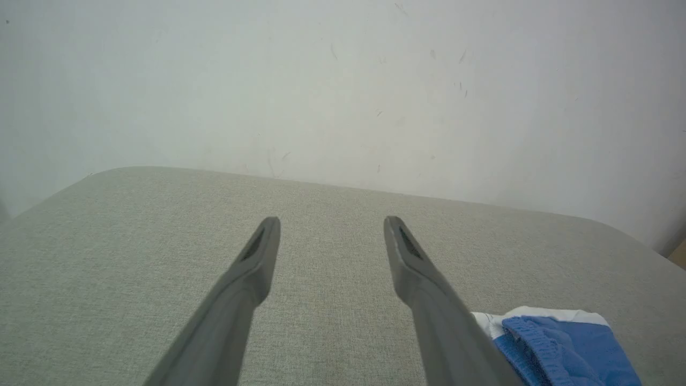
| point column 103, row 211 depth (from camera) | 327 mm. |
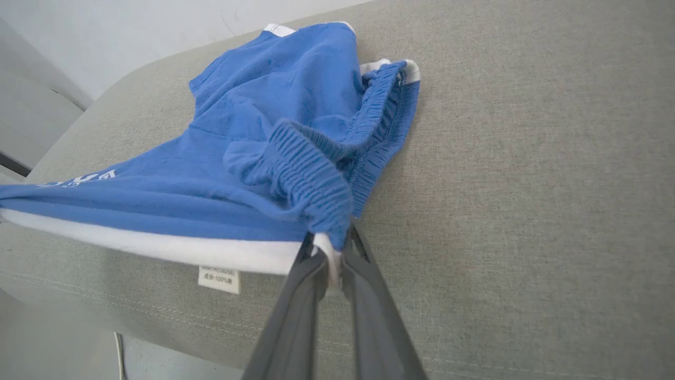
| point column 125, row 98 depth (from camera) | 437 mm. |
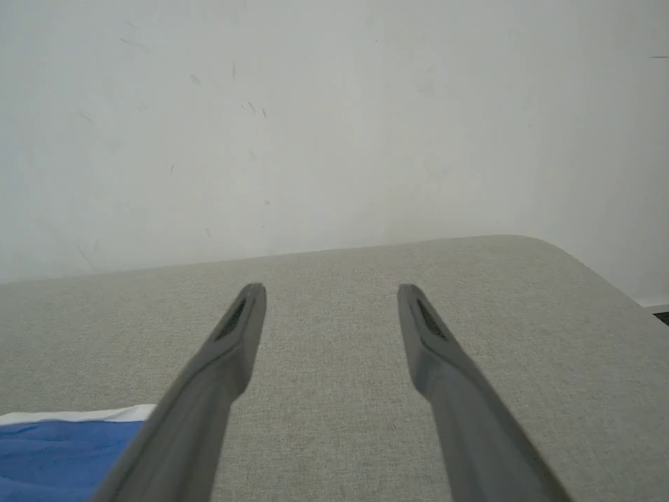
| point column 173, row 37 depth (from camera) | 502 mm. |
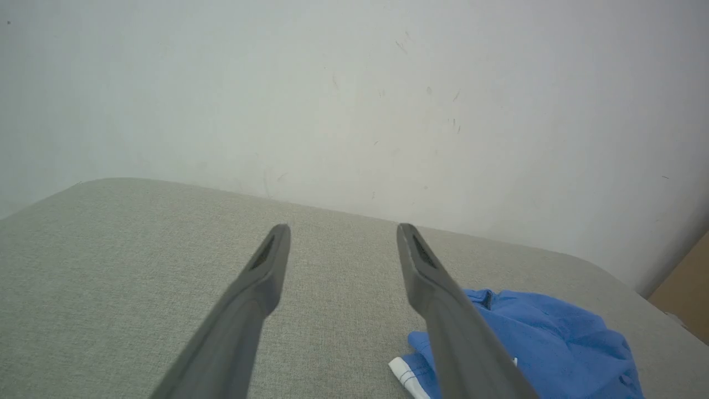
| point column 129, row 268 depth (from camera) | 273 mm. |
